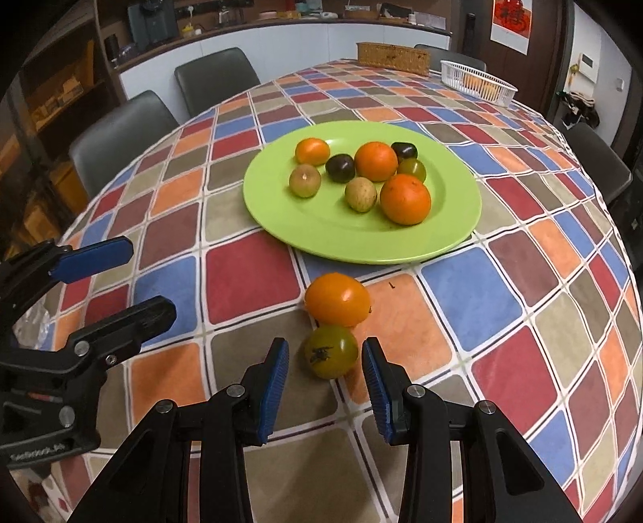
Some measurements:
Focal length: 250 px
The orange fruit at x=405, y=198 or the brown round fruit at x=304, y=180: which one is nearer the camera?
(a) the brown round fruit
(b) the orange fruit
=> (b) the orange fruit
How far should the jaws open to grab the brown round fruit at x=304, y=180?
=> 2.7 cm.
